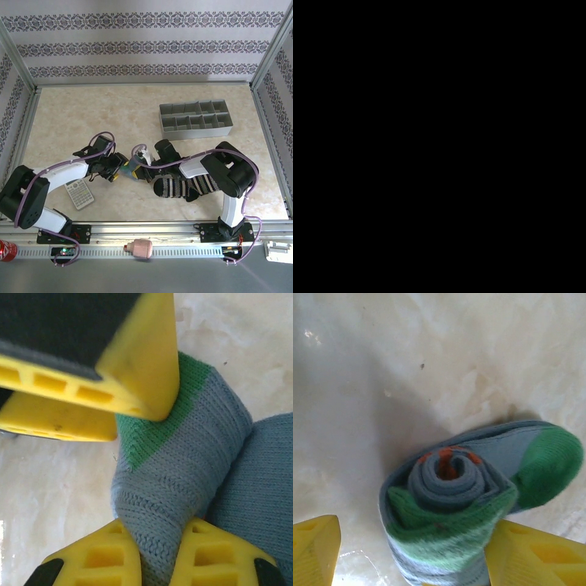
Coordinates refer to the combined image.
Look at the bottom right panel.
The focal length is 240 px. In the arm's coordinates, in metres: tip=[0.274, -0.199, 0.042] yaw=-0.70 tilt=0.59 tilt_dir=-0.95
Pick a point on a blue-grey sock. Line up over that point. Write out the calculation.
Blue-grey sock: at (463, 500)
Spot straight below the gripper: (412, 529)
Offset right in the picture ≈ 0.016 m
Offset up in the picture ≈ 0.015 m
Picture right, in the arm's axes = (cos(yaw), sin(yaw)) = (cos(-0.70), sin(-0.70)) = (0.765, -0.644)
Picture up, in the arm's axes = (-sin(yaw), cos(yaw)) = (0.644, 0.765)
Move = offset right × picture right + offset up × picture up = 0.016 × (0.765, -0.644) + 0.015 × (0.644, 0.765) = (0.022, 0.001) m
New position = tip + move = (0.274, -0.199) + (0.022, 0.001) = (0.296, -0.198) m
Length of the move = √(0.022² + 0.001²) = 0.022 m
Lined up before moving (within 0.02 m)? 0.022 ≥ 0.02, so no
